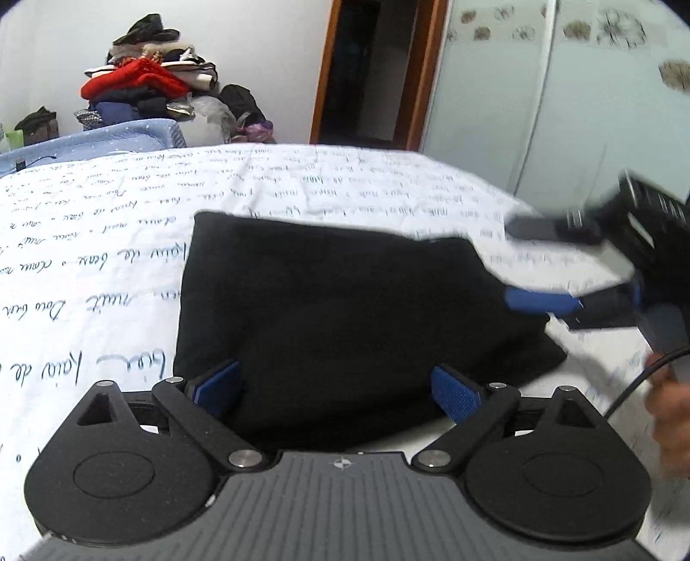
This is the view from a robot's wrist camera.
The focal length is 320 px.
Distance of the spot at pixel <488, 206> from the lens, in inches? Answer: 19 in
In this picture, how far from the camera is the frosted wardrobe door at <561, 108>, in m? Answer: 0.66 m
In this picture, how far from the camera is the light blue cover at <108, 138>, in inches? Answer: 32 in
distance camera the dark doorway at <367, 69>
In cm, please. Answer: 310 cm
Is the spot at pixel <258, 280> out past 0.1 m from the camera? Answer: yes
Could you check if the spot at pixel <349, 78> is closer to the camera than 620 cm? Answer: yes
